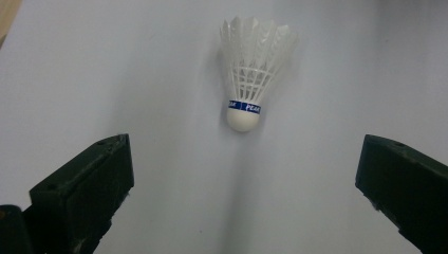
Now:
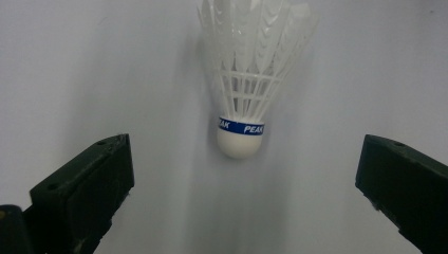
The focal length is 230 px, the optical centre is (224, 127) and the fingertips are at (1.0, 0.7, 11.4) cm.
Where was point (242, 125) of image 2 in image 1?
[244, 104]
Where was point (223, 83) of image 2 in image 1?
[233, 75]
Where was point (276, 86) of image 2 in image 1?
[269, 79]
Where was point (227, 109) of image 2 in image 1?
[235, 93]
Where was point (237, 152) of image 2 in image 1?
[240, 125]
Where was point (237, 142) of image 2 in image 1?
[240, 117]
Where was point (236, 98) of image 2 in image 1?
[241, 85]
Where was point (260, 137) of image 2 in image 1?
[258, 115]
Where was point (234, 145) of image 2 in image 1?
[238, 119]
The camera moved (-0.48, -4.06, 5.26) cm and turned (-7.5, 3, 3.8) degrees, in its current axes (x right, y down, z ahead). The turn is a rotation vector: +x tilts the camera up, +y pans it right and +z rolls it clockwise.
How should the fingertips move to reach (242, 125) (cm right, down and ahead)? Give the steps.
Match in image 1: (244, 104)
Lens distortion: small
Without the rotation = (244, 104) rotated by (7.5, -3, -3.8) degrees = (230, 72)
Shift in y = 72 − 125 = -53 px
Pixels from centre = 72 − 127 = -55 px
Depth = (focal length × move down − pixels from centre × move ahead) ÷ shift = (230 × (-4.06) − (-55) × 5.26) ÷ (-53) = (-933.8 − (-289.3)) ÷ (-53) = -644.5 ÷ (-53) = 12.2 cm
Right of the camera = (x − centre x) × depth ÷ focal length = (242 − 224) × 12.2 ÷ 230 = 1.0 cm
Down from the camera = (y − centre y) × depth ÷ focal length = (125 − 127) × 12.2 ÷ 230 = -0.1 cm
From the fingertips = (right, down, depth) − fingertips = (1.0, -0.1, 12.2) − (1.0, 0.7, 11.4) = (0.0, -0.8, 0.8) cm
Between the fingers? maybe
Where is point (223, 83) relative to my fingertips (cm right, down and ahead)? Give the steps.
Match in image 1: (233, 75)
Lens distortion: small
Without the rotation = (233, 75) rotated by (7.5, -3, -3.8) degrees = (216, 42)
Shift in y = 42 − 83 = -41 px
Pixels from centre = 42 − 127 = -85 px
Depth = (focal length × move down − pixels from centre × move ahead) ÷ shift = (230 × (-4.06) − (-85) × 5.26) ÷ (-41) = (-933.8 − (-447.1)) ÷ (-41) = -486.7 ÷ (-41) = 11.9 cm
Right of the camera = (x − centre x) × depth ÷ focal length = (223 − 224) × 11.9 ÷ 230 = -0.1 cm
Down from the camera = (y − centre y) × depth ÷ focal length = (83 − 127) × 11.9 ÷ 230 = -2.3 cm
From the fingertips = (right, down, depth) − fingertips = (-0.1, -2.3, 11.9) − (1.0, 0.7, 11.4) = (-1.1, -3.0, 0.5) cm
Between the fingers? no
